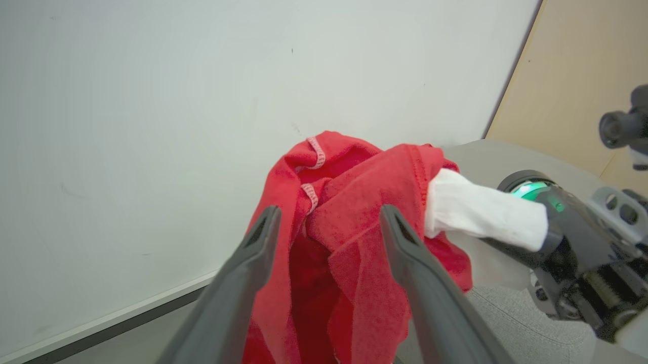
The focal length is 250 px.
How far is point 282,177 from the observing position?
0.454 ft

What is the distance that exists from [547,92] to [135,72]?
1584mm

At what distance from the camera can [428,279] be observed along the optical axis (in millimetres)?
70

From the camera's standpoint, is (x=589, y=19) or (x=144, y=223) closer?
(x=144, y=223)

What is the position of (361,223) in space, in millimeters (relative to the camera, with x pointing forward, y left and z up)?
(124, -19, -15)

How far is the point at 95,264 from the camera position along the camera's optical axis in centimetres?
45.0

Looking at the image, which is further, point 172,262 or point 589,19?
point 589,19

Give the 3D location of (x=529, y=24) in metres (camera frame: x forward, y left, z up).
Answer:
(1.191, -1.046, 0.859)

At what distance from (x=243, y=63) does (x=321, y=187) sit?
1.408ft

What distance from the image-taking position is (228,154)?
1.726ft

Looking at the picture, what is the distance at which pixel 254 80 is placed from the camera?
0.490m

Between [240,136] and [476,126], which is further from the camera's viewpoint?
[476,126]

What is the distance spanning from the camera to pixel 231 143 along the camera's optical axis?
0.519 m

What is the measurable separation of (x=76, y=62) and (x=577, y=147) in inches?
66.55

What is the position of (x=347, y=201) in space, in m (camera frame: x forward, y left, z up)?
(0.130, -0.012, -0.004)

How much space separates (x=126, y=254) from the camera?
1.578 feet

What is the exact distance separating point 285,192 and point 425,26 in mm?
842

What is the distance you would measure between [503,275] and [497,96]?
5.250 ft

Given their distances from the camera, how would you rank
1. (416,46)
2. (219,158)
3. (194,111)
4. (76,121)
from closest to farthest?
(76,121) < (194,111) < (219,158) < (416,46)

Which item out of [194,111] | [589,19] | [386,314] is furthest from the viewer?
[589,19]

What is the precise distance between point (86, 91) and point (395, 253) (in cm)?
47.8

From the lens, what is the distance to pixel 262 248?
3.26 inches

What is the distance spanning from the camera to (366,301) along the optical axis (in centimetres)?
11.7
